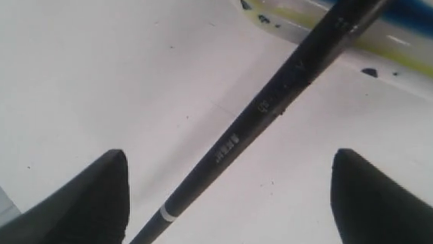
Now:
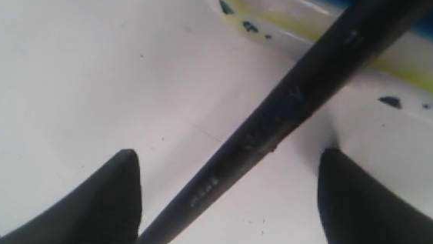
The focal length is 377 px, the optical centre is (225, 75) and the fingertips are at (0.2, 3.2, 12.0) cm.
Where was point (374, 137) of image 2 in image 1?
[359, 103]
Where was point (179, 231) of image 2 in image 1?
[204, 184]
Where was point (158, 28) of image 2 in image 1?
[185, 23]
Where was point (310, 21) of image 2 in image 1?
[309, 13]
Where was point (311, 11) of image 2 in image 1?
[310, 5]
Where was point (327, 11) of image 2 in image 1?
[321, 5]
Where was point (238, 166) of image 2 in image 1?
[255, 125]
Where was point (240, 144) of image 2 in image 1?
[257, 108]
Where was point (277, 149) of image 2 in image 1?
[285, 112]
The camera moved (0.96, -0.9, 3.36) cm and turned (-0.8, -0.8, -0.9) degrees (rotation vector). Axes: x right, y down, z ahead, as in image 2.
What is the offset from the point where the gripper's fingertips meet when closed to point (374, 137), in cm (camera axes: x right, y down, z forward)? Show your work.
Match in image 1: (359, 103)
Lens distortion: small
Corrected for the turn = (359, 103) rotated by (0.8, 0.8, 0.9) degrees = (364, 100)
Disparity in y = 100 - 137 = -37 px
Pixels from centre = 100 - 75 = 25 px
Depth = (focal length * move down - pixels from centre * move ahead) / disparity = (377 * (-0.9) - 25 * 3.36) / (-37) = (-339.3 - 84) / (-37) = -423.3 / (-37) = 11.4 cm
Right of the camera = (x - centre x) * depth / focal length = (374 - 225) * 11.4 / 377 = 4.5 cm
Down from the camera = (y - centre y) * depth / focal length = (137 - 75) * 11.4 / 377 = 1.9 cm
Offset = (right, down, depth) - fingertips = (4.5, 1.9, 11.4) - (0.2, 3.2, 12.0) = (4.3, -1.3, -0.6) cm
Between the fingers? maybe
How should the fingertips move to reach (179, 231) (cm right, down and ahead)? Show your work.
Match in image 1: (204, 184)
Lens distortion: small
Corrected for the turn = (204, 184) rotated by (0.8, 0.8, 0.9) degrees = (208, 178)
Disparity in y = 178 - 231 = -53 px
Pixels from centre = 178 - 75 = 103 px
Depth = (focal length * move down - pixels from centre * move ahead) / disparity = (377 * (-0.9) - 103 * 3.36) / (-53) = (-339.3 - 346.08) / (-53) = -685.38 / (-53) = 12.9 cm
Right of the camera = (x - centre x) * depth / focal length = (179 - 225) * 12.9 / 377 = -1.6 cm
Down from the camera = (y - centre y) * depth / focal length = (231 - 75) * 12.9 / 377 = 5.3 cm
Offset = (right, down, depth) - fingertips = (-1.6, 5.3, 12.9) - (0.2, 3.2, 12.0) = (-1.8, 2.1, 0.9) cm
Between the fingers? no
